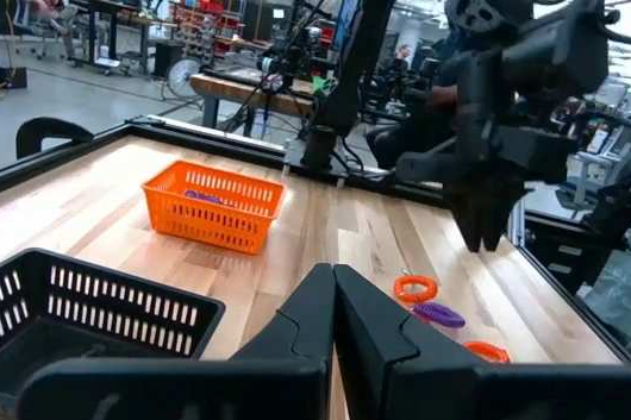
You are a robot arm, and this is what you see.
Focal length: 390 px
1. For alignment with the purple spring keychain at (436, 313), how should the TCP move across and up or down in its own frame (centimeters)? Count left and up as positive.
[-12.7, -17.3]
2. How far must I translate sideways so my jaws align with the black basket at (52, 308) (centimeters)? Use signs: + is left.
20.2
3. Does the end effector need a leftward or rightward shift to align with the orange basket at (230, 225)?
left
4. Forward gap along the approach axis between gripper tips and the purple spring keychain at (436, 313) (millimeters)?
244
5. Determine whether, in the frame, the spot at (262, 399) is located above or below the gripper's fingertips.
below
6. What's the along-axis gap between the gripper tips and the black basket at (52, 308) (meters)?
0.154
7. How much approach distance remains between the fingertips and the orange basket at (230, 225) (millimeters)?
305
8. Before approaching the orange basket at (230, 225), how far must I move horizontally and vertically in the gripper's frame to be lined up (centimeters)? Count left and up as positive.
[9.2, -9.9]
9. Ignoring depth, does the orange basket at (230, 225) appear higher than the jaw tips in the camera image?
yes
